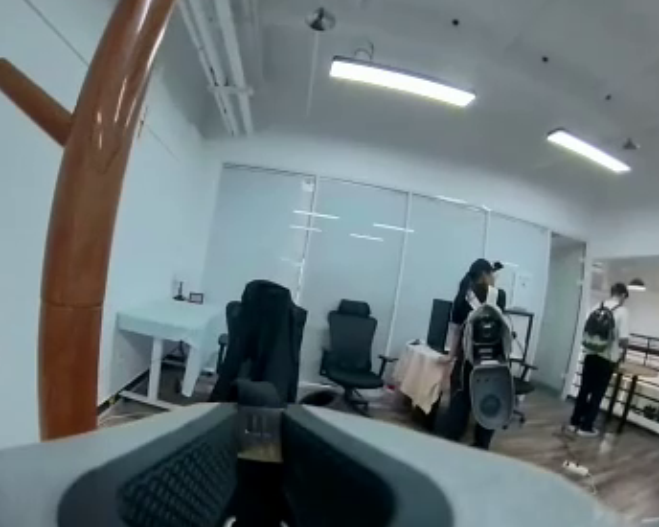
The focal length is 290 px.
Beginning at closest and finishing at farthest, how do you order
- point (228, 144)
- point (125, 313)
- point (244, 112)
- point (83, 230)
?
point (83, 230) → point (125, 313) → point (244, 112) → point (228, 144)

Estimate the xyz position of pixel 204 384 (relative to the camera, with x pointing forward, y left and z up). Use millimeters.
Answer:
(2470, 1158, -1174)

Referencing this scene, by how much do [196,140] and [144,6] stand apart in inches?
116.38

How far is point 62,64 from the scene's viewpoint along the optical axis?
757mm

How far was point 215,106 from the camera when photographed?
280.7 cm

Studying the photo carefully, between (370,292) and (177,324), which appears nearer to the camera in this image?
(177,324)

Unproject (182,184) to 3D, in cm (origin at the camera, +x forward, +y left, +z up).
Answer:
(241.0, 134.4, 74.5)

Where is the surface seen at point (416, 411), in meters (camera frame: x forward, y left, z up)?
(2.825, -0.930, -1.490)

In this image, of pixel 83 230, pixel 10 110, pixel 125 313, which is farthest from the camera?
pixel 125 313

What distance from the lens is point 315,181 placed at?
3.043 metres

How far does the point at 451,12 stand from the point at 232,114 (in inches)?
86.18

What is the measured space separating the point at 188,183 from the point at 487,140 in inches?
139.93

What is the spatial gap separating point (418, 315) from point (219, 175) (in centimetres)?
266.5

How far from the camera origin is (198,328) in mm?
1838

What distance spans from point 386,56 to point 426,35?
1.408ft

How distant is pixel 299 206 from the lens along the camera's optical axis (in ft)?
9.895

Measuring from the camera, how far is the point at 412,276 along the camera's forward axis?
3.236m

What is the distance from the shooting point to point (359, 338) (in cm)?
290.1

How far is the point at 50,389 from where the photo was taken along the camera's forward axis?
8.5 cm

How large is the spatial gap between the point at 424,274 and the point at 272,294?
2.036 meters

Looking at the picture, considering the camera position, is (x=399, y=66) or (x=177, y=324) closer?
(x=177, y=324)

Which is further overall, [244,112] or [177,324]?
[244,112]

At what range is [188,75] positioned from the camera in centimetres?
204.3
